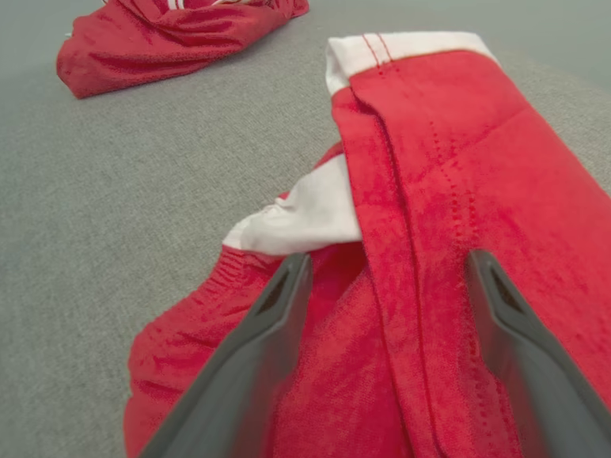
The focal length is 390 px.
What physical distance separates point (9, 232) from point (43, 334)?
7.6cm

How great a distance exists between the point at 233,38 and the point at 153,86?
6.9 centimetres

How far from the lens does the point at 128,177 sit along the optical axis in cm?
23.8

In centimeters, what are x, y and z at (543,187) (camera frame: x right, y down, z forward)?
(7.1, -1.3, 10.8)

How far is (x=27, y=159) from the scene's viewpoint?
26.8 centimetres

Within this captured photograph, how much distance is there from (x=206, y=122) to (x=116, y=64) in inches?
3.50

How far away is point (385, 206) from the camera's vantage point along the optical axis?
10.7 cm

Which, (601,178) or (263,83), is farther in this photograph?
(263,83)

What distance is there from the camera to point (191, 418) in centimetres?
6.6

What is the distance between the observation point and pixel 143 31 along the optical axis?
0.31 m

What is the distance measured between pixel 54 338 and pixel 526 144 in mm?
199

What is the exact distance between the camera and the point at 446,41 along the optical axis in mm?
131

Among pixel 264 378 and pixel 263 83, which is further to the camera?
pixel 263 83

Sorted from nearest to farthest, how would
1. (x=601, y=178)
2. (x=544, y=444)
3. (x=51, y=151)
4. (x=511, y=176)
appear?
(x=544, y=444) < (x=511, y=176) < (x=601, y=178) < (x=51, y=151)

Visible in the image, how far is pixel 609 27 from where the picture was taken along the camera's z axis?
0.47 meters

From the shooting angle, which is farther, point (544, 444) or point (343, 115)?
point (343, 115)

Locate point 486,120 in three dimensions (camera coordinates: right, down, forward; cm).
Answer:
(5.7, -3.4, 11.6)

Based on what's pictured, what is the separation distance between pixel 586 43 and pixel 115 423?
689 mm

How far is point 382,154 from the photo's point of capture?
115mm

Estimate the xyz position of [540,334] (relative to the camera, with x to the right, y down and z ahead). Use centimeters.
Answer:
(4.6, 2.1, 7.1)

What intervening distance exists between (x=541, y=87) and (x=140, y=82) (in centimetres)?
30.1

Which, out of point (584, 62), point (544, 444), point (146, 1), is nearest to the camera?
point (544, 444)

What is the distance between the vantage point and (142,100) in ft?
0.96
